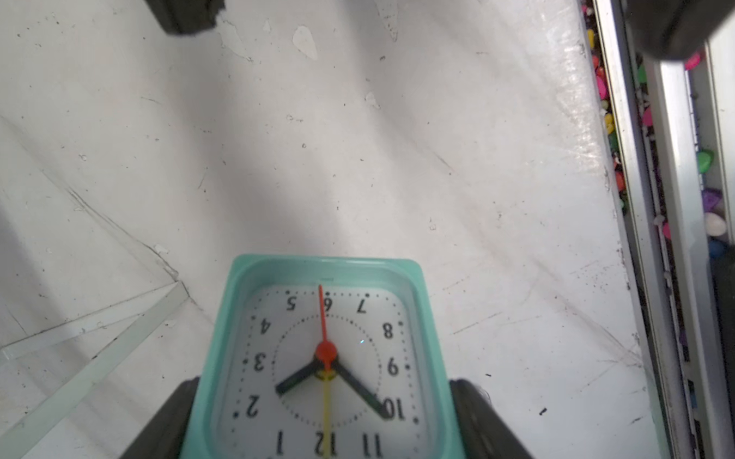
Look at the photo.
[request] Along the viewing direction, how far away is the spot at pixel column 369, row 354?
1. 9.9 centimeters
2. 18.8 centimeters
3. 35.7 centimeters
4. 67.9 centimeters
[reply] 1
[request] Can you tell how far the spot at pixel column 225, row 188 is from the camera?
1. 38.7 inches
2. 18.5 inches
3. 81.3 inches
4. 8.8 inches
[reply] 4
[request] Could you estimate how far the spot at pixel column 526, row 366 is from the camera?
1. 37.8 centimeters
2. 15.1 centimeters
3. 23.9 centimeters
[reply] 3
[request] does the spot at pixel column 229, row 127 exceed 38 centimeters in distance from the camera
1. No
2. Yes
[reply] 1
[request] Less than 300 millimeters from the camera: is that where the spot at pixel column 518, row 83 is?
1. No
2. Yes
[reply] 2
